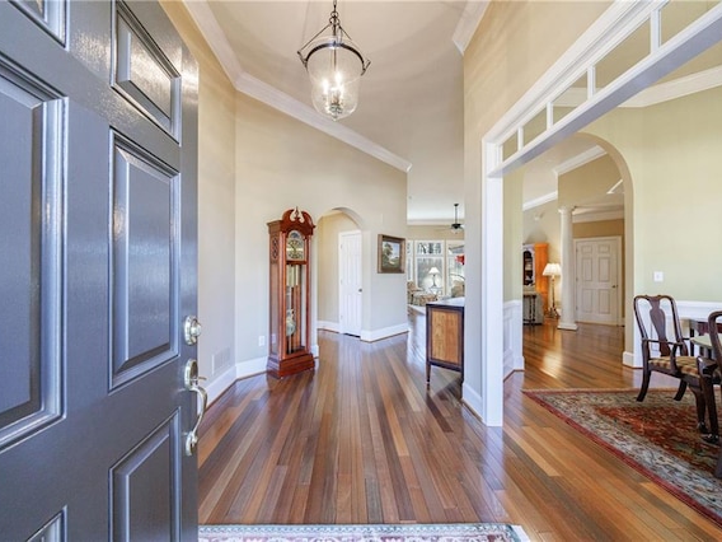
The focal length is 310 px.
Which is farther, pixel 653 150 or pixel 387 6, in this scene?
pixel 653 150

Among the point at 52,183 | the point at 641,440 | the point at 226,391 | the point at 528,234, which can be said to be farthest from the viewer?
the point at 528,234

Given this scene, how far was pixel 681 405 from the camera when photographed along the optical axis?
2.87 metres

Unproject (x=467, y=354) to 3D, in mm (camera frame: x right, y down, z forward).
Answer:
(957, 757, 2875)

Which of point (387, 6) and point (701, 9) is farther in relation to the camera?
point (387, 6)

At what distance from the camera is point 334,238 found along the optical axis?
6.15 metres

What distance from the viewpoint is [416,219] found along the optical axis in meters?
11.3

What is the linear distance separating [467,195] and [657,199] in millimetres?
3052

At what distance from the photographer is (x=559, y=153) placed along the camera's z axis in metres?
5.67

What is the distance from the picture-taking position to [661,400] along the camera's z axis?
2.99 m

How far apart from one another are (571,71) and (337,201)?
3365 millimetres

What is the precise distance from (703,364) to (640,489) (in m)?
1.11

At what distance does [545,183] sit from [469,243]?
599 centimetres

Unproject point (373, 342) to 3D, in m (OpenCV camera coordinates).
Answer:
(0.19, 1.20, 5.22)

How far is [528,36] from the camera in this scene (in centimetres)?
197

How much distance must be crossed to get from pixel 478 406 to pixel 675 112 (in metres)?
4.50

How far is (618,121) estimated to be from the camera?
13.7ft

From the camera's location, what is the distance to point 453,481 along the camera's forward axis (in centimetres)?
179

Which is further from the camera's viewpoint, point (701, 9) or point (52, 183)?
point (701, 9)

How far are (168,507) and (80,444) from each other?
1.47 feet

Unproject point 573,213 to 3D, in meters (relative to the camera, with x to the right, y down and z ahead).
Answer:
(4.72, -1.29, 7.11)

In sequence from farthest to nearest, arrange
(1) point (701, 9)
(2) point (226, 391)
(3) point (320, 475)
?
(2) point (226, 391), (3) point (320, 475), (1) point (701, 9)

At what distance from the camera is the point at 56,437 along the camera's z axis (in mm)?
456
